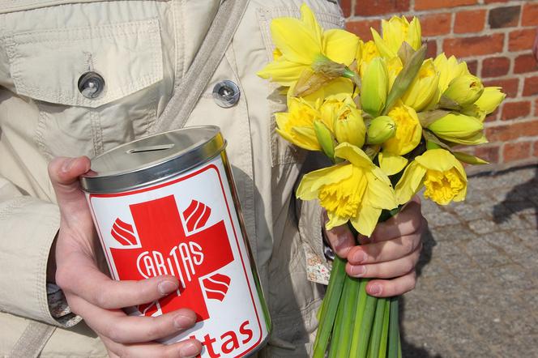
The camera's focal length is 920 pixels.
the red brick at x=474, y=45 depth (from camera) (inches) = 71.1
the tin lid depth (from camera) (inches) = 24.7
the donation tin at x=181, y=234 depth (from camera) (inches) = 24.4
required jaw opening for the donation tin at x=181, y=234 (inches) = 3.9
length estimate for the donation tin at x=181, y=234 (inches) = 6.5
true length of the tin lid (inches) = 4.0
